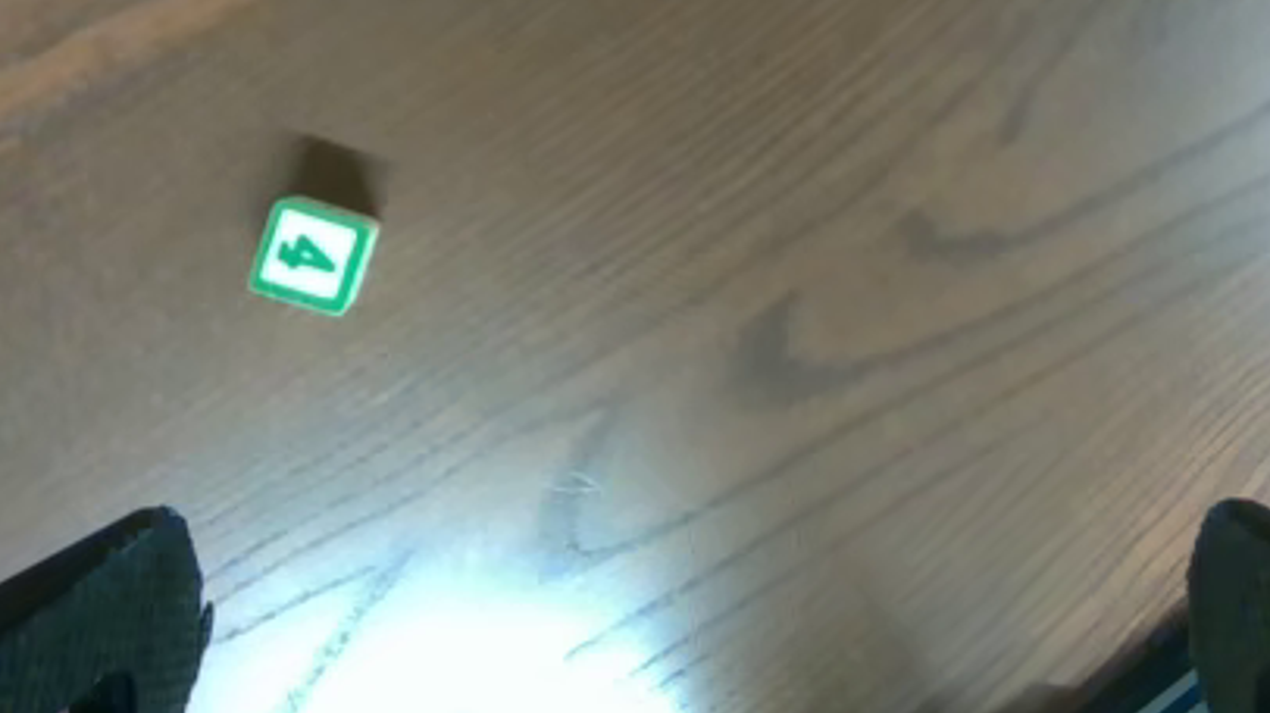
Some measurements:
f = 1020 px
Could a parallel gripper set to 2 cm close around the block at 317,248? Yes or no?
No
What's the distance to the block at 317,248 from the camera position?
30.7 cm
